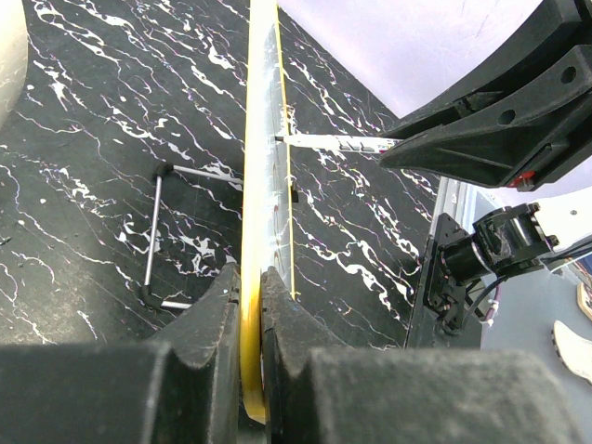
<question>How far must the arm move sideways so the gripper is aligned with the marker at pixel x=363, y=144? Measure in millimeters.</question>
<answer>From here, 74 millimeters to the right.</answer>
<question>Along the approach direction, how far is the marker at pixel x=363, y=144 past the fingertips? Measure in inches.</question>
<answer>5.2 inches or so.</answer>
